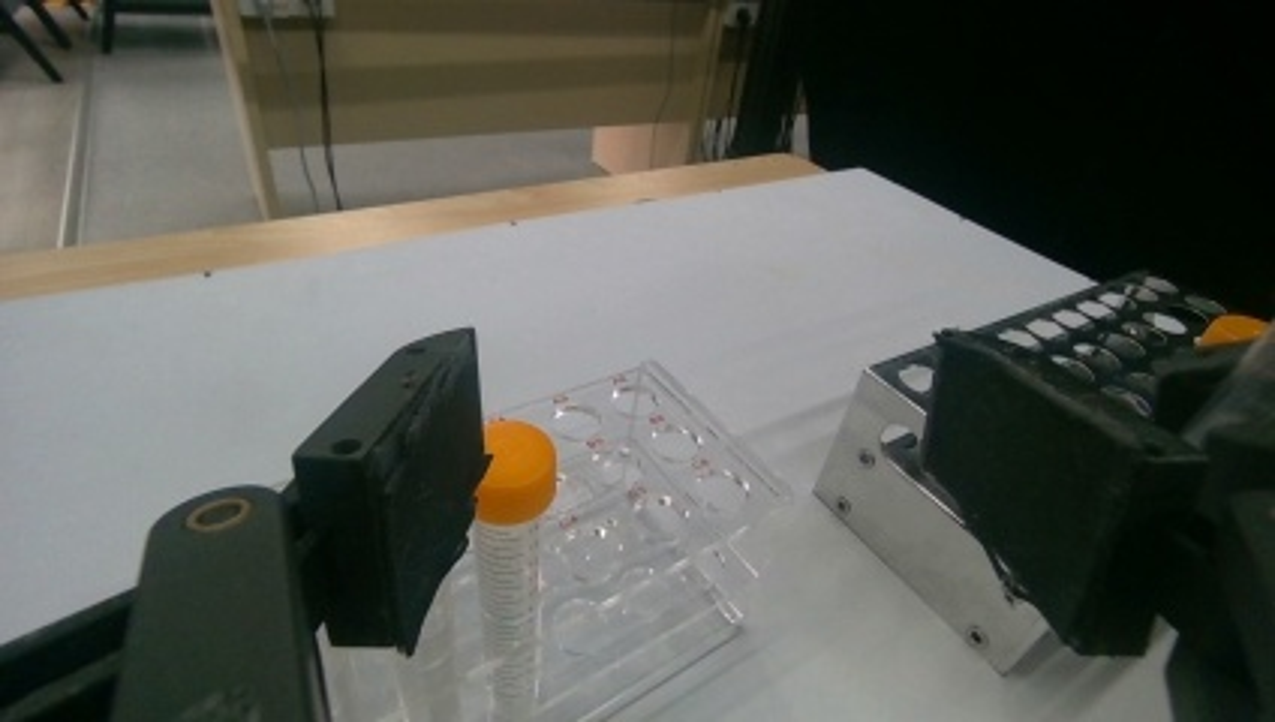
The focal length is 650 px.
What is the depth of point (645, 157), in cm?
208.9
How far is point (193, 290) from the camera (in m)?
0.372
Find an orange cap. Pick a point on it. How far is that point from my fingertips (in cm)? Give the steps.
Where the fingertips would meet: at (696, 398), depth ≈ 11.2 cm
Orange cap: at (518, 482), depth ≈ 13.1 cm
Forward = object depth − fingertip depth = 13.1 − 11.2 = 1.9 cm
Right of the fingertips ≈ -3.4 cm
Down from the fingertips ≈ 1.8 cm
Straight-line distance = √(forward² + right² + down²) = √(1.9² + (-3.4)² + 1.8²) = 4.3 cm
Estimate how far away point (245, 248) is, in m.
0.449
